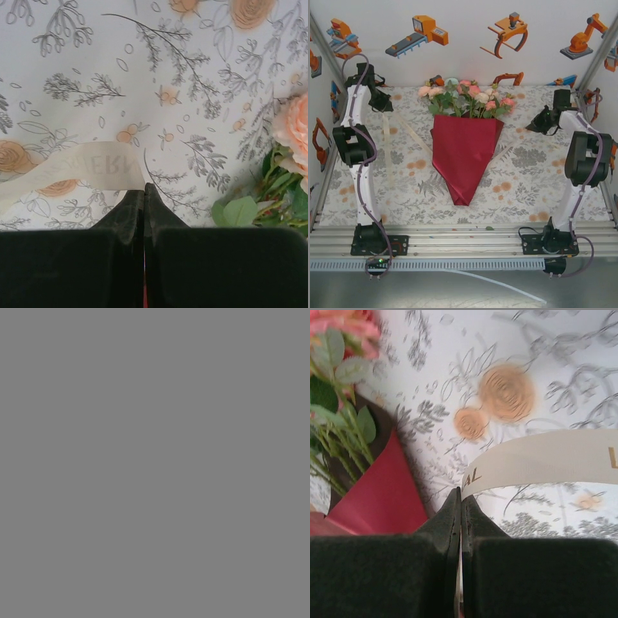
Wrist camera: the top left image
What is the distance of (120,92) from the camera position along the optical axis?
183 millimetres

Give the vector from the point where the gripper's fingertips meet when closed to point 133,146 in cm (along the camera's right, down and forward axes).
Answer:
(-1.2, -2.5, 6.7)

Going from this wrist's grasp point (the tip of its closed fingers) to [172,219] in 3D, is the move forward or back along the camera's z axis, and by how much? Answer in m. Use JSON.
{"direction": "back", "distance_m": 0.061}

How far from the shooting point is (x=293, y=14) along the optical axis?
0.669 ft

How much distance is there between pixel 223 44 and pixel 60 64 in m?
0.122

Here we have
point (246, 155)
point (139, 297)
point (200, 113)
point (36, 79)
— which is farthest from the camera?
point (246, 155)

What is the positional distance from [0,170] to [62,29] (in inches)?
4.37

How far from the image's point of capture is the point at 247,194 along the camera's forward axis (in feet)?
1.082

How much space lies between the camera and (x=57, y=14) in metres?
0.141

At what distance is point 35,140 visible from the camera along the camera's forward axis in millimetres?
178

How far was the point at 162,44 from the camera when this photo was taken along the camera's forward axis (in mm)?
175

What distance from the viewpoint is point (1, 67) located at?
14.4 cm

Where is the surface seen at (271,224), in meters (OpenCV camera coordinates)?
(0.152, 0.091, 0.330)

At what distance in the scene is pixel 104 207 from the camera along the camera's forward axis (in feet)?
0.797

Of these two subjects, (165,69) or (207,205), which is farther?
(207,205)

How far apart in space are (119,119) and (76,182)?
0.066 metres

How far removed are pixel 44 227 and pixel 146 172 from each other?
4.24 inches

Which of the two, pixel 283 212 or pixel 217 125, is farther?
pixel 283 212

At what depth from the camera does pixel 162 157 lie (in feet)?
0.773

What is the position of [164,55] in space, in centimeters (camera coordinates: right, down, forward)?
(0.8, -7.1, 18.1)

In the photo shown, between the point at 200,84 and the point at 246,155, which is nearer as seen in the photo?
the point at 200,84

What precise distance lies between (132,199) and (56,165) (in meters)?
0.100

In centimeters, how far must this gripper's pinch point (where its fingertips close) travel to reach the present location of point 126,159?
5.3

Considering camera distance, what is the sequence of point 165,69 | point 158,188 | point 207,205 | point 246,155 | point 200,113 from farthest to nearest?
point 207,205 > point 246,155 > point 158,188 > point 200,113 > point 165,69

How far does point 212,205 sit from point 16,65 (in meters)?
0.254

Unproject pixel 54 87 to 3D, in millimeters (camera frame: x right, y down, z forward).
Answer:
(-66, -44, 163)

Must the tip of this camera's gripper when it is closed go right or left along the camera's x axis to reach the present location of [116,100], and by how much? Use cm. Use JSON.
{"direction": "left", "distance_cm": 2.2}
